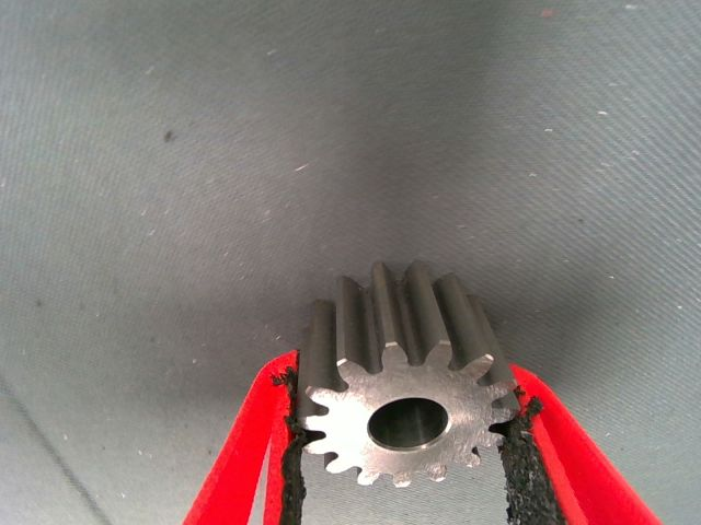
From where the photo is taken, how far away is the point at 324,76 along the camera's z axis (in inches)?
2.64

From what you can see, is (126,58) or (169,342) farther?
(169,342)

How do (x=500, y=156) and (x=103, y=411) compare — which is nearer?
(x=500, y=156)

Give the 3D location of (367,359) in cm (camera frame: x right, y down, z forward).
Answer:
(0.2, 1.6, 7.2)

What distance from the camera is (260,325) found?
0.306ft

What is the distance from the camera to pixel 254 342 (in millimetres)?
96

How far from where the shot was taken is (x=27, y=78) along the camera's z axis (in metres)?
0.065

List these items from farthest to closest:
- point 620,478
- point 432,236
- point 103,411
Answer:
point 103,411
point 432,236
point 620,478

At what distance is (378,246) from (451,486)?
0.300 feet

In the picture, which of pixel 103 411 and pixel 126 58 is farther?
pixel 103 411

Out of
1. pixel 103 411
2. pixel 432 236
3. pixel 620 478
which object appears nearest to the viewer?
pixel 620 478

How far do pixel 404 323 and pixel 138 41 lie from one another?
6.2cm

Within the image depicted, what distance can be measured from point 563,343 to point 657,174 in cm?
4.3

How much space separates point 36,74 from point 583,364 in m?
0.127

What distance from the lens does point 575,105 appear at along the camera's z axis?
0.236 ft

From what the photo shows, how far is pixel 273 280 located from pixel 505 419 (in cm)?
5.2

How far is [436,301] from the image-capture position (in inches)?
3.08

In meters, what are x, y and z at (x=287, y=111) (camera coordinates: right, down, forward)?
(-0.012, -0.026, 0.070)

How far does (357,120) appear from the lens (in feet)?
0.233

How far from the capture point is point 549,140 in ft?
0.246

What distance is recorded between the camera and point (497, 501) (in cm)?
14.0

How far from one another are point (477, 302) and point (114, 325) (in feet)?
0.255

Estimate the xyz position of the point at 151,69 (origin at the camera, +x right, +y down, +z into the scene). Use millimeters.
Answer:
(-32, -31, 65)
